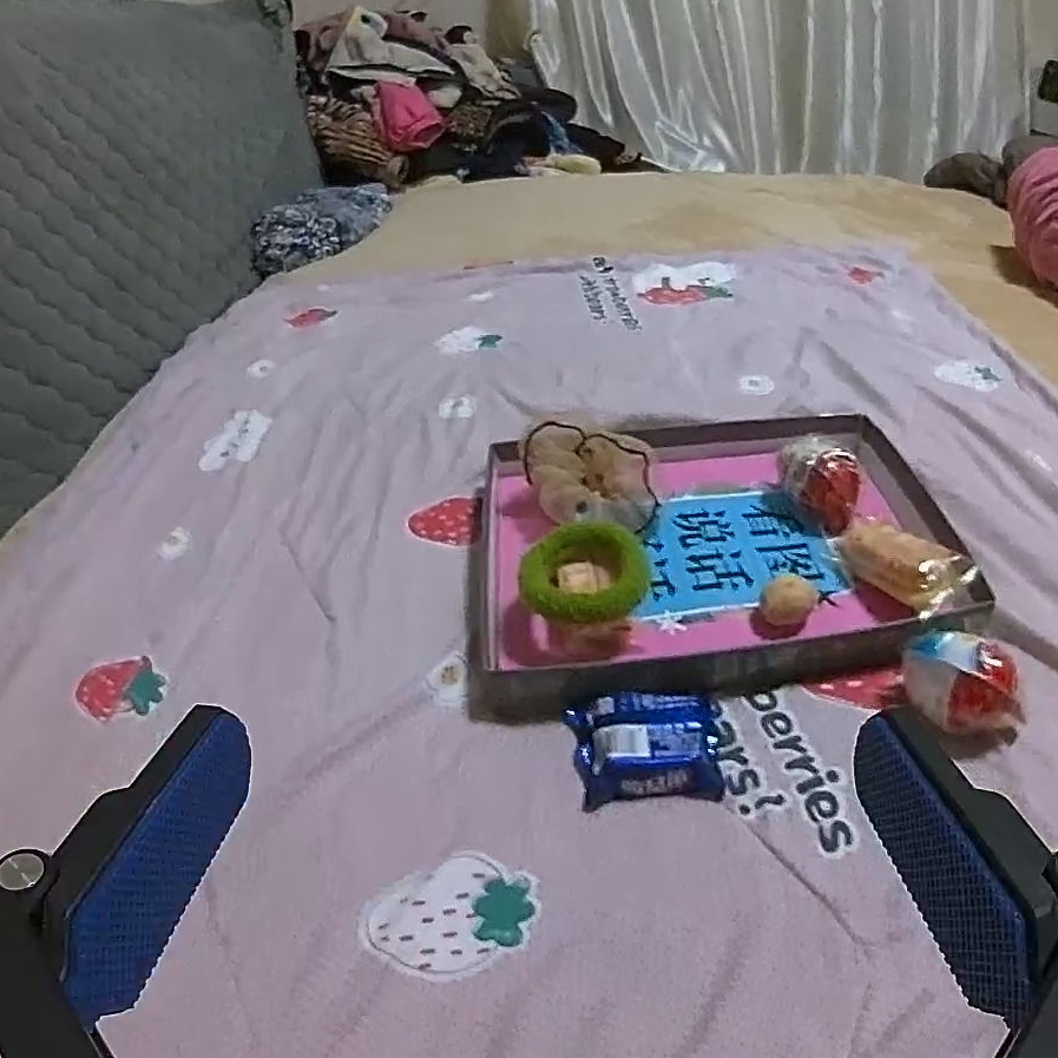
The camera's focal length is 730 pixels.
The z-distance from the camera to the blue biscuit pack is 335 millimeters.
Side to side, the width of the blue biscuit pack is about 70 millimeters.
